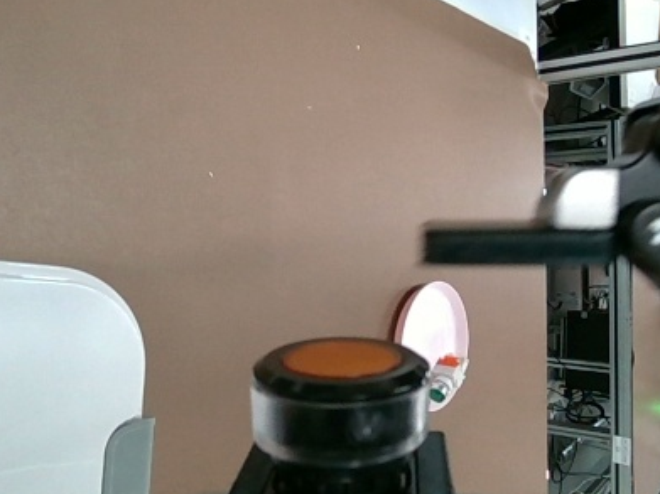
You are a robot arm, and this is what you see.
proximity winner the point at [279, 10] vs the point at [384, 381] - The point at [384, 381].
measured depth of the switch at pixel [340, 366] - 13 centimetres.
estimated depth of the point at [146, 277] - 58 centimetres.
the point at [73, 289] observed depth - 37 centimetres.
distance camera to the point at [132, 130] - 57 centimetres.
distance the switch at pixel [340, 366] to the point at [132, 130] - 48 centimetres.
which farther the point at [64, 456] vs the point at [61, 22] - The point at [61, 22].
